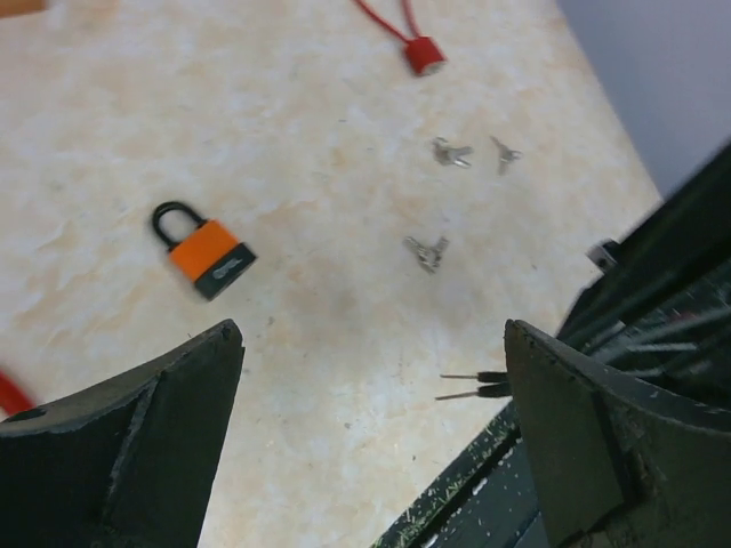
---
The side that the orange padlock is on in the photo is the left.
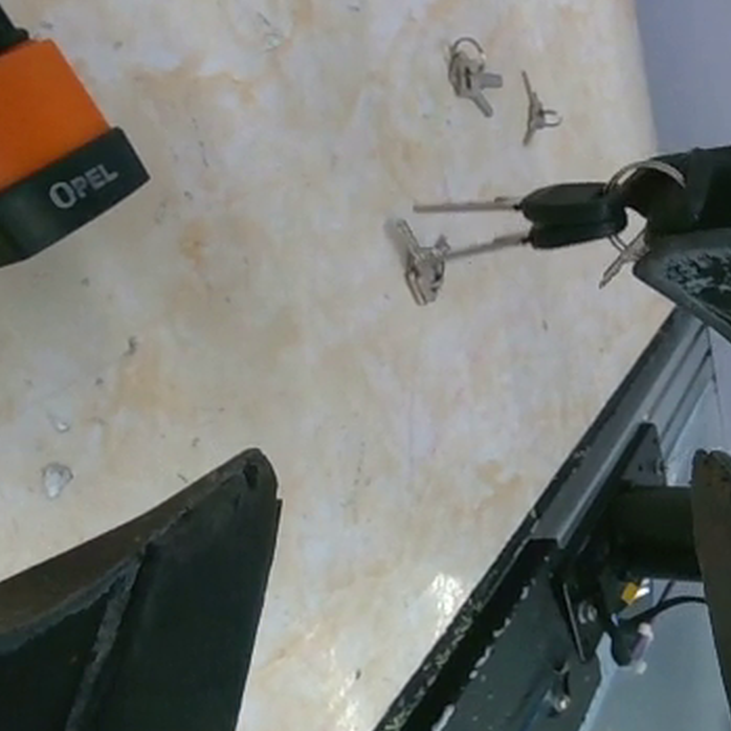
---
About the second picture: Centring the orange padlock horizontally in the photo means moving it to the right.
